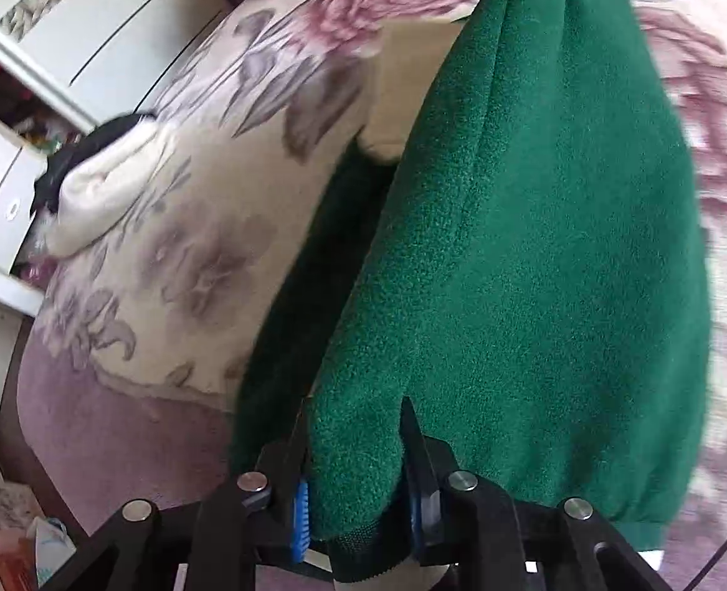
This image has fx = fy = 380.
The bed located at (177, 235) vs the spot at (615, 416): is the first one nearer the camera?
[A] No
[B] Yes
A
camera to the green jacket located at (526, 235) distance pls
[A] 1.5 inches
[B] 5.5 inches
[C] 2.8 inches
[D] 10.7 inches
B
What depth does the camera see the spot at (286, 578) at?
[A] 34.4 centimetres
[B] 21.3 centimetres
B
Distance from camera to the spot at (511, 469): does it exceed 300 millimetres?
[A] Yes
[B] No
B
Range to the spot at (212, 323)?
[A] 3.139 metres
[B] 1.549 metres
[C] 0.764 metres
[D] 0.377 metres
D
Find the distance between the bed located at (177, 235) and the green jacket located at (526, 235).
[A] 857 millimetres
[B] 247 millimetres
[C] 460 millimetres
C
